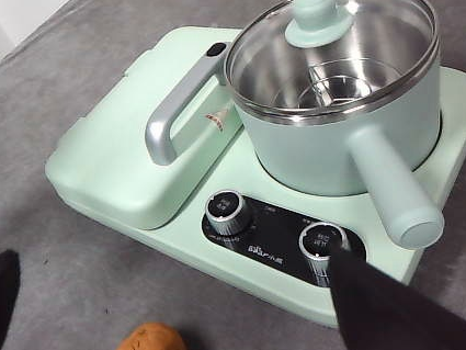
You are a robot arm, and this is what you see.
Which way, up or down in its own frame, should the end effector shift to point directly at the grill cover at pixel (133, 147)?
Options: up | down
down
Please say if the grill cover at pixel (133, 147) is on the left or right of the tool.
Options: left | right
left
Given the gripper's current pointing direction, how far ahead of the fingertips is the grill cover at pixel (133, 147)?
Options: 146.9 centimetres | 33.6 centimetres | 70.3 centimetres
33.6 centimetres
